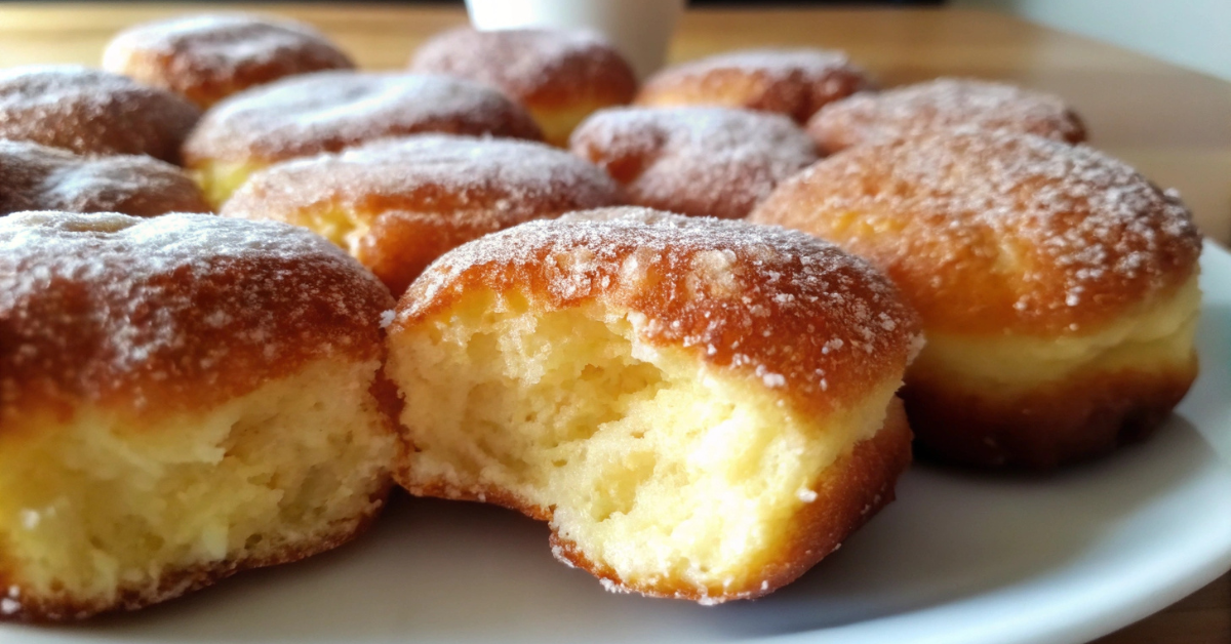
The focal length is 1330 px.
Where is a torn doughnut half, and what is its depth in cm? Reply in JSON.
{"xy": [660, 396], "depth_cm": 16.6}
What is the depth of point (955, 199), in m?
0.198
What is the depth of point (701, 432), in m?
0.162
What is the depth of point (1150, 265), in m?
0.185
